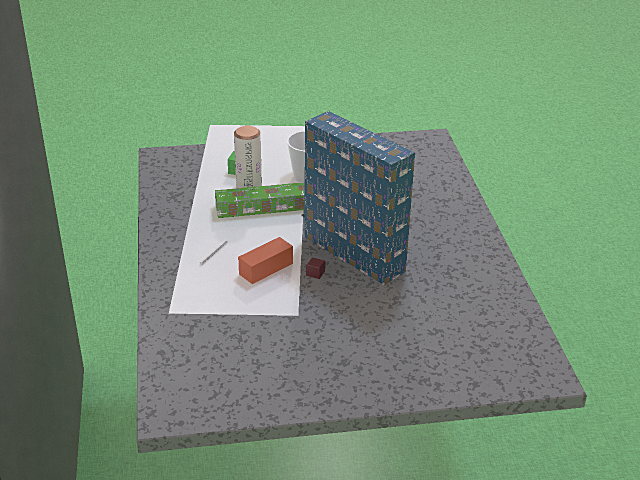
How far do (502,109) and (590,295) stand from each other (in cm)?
113.5

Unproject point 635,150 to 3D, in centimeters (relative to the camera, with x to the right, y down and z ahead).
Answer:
(112.4, -31.9, 344.6)

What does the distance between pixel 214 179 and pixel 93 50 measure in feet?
7.48

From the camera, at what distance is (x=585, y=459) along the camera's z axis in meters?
2.26

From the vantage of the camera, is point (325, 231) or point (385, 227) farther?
point (325, 231)

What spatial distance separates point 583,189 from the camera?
3.23m

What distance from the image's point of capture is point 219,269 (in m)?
1.78

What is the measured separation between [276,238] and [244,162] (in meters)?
0.23

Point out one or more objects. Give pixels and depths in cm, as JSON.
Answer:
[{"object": "can", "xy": [248, 157], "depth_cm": 193.4}, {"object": "cube", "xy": [315, 268], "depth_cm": 174.5}]

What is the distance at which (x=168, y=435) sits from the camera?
4.735ft

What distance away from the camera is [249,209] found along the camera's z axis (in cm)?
191.5

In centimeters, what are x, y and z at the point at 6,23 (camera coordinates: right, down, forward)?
(-57.1, -39.4, 176.1)

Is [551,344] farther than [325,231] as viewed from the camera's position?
No

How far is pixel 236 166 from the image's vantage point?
196.2cm

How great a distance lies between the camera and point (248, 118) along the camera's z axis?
360.9 centimetres

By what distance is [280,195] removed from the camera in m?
1.92

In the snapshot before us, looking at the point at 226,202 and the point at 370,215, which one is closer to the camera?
the point at 370,215

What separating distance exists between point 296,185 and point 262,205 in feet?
0.28
